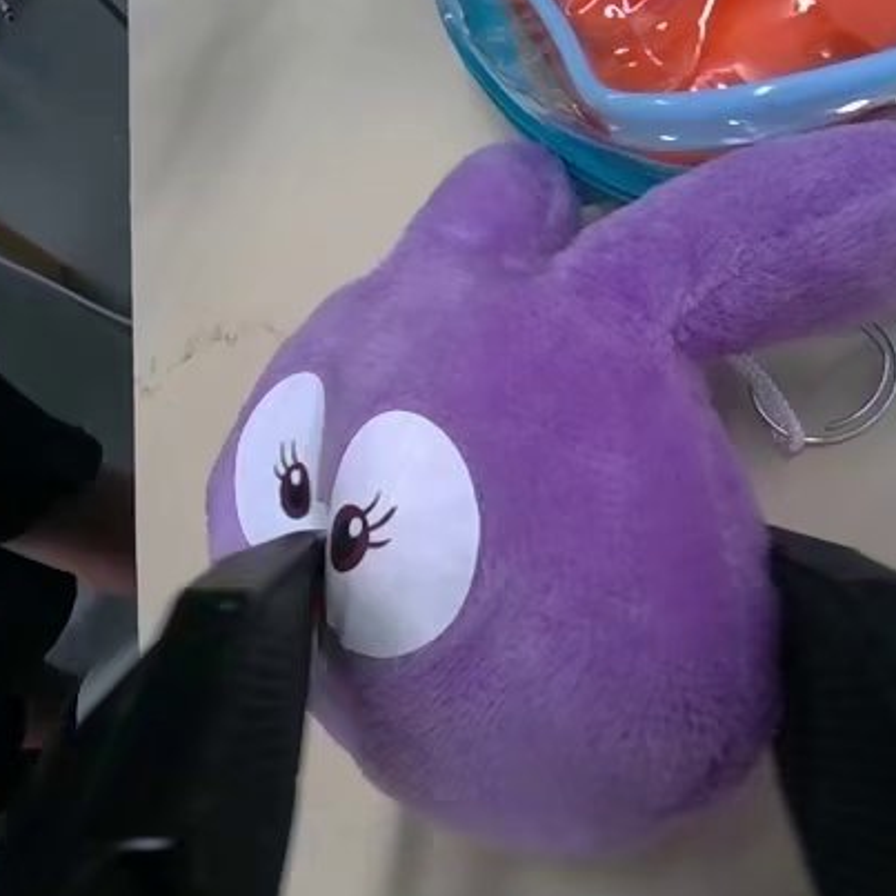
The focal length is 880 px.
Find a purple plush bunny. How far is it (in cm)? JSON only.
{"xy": [545, 663], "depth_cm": 8.4}
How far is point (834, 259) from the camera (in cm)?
9.0
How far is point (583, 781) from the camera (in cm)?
8.4
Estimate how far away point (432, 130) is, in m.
0.201
